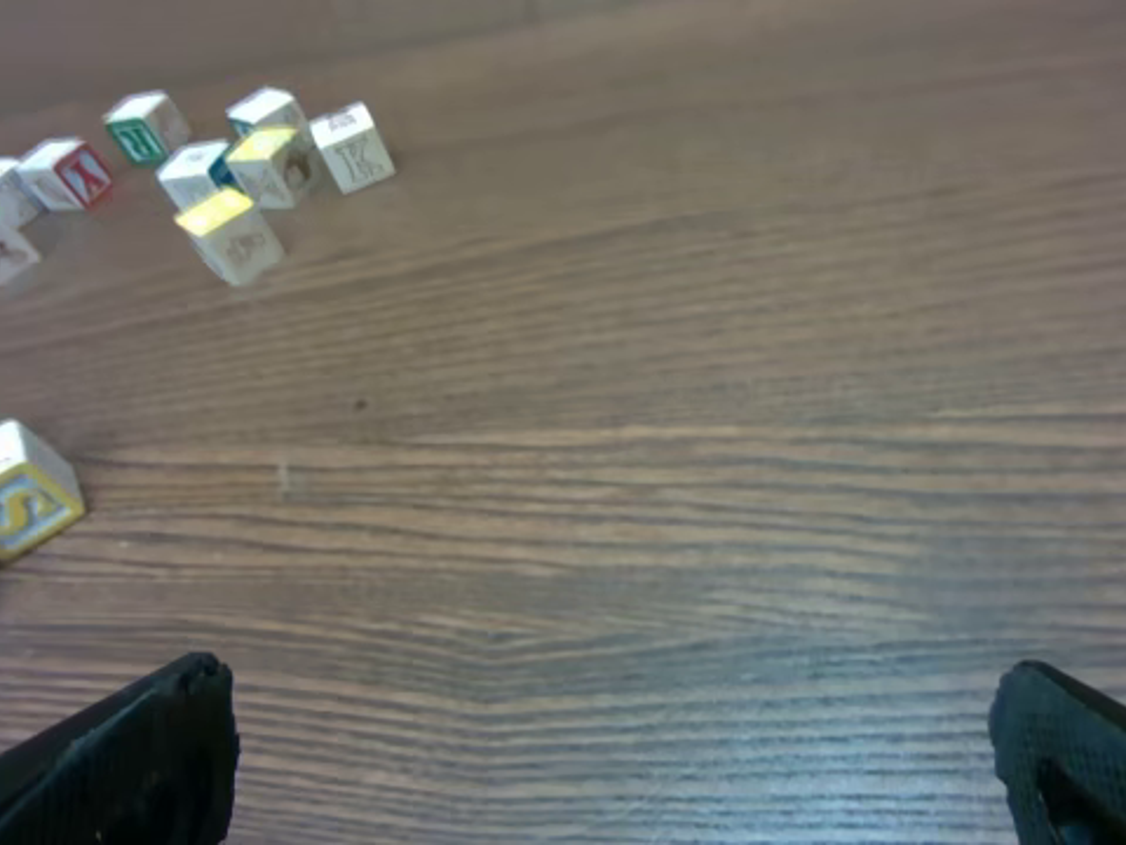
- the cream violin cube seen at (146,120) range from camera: 47 cm
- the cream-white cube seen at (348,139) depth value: 38 cm
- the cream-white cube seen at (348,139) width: 3 cm
